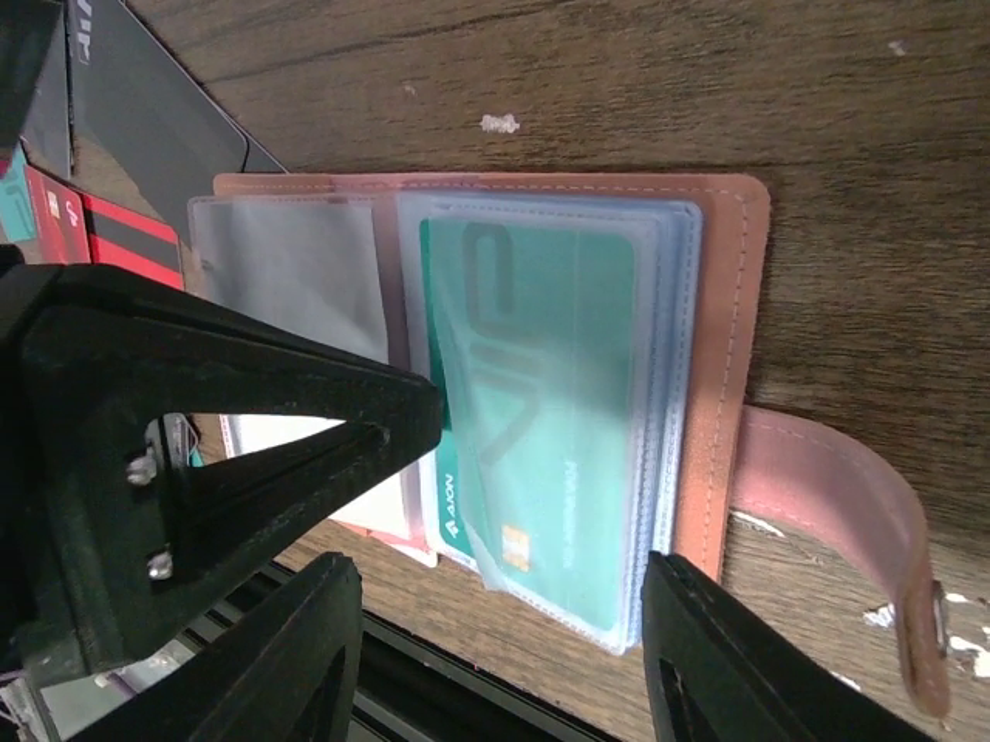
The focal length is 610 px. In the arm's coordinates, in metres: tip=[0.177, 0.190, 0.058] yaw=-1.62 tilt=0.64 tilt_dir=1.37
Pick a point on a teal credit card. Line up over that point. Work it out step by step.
Teal credit card: at (531, 302)
Where the gripper would land: (607, 491)
Error right in the image: about -0.020 m
Error up in the image: about 0.036 m
Image right, in the arm's axes = (cos(yaw), sin(yaw)) = (cos(-1.62), sin(-1.62)) = (-0.049, -0.999)
Image up, in the arm's axes = (-sin(yaw), cos(yaw)) = (0.999, -0.049)
Move = error right * image right + error up * image up = -0.020 * (-0.049, -0.999) + 0.036 * (0.999, -0.049) = (0.037, 0.018) m
New position = tip + move = (0.177, 0.190) + (0.037, 0.018) = (0.214, 0.208) m
Length of the move = sqrt(0.037^2 + 0.018^2) = 0.041 m
Already lined up (within 0.02 m)? 0.041 >= 0.02, so no
